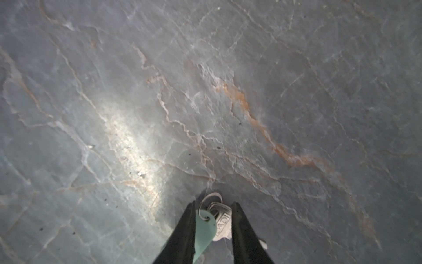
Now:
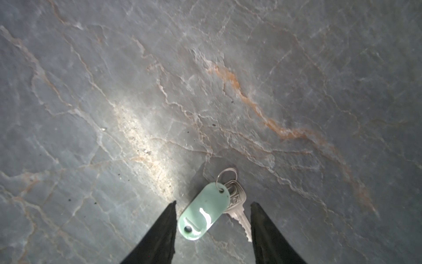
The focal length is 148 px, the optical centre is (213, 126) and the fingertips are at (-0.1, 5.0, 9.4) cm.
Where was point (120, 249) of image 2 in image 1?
out of view
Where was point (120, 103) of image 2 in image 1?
[113, 118]
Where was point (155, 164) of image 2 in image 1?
[150, 189]
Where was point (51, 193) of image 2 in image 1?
[18, 221]
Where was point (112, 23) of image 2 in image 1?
[110, 26]
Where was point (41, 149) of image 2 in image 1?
[9, 167]
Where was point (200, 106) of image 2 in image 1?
[205, 127]
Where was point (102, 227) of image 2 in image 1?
[81, 262]
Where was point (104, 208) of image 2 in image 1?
[84, 239]
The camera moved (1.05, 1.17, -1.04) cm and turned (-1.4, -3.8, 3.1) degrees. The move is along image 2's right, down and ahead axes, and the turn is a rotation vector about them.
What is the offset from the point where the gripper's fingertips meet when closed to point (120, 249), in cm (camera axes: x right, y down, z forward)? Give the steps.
Match in image 1: out of view, so can't triangulate
Estimated depth ≈ 11.7 cm
Right of the camera ≈ -7.4 cm
Down from the camera ≈ 9.1 cm
From the fingertips = (right, down, depth) - fingertips = (-7.4, 9.1, 11.7) - (-0.1, 5.0, 9.4) = (-7.3, 4.1, 2.3) cm
Between the fingers? no
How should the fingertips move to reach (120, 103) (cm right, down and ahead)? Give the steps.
Match in image 1: (113, 118)
Lens distortion: small, but non-square pixels can throw off triangulation
Estimated depth ≈ 10.8 cm
Right of the camera = (x - centre x) × depth / focal length = (120 - 213) × 10.8 / 148 = -6.8 cm
Down from the camera = (y - centre y) × depth / focal length = (103 - 126) × 10.8 / 148 = -1.7 cm
From the fingertips = (right, down, depth) - fingertips = (-6.8, -1.7, 10.8) - (-0.1, 5.0, 9.4) = (-6.7, -6.7, 1.4) cm
Between the fingers? no
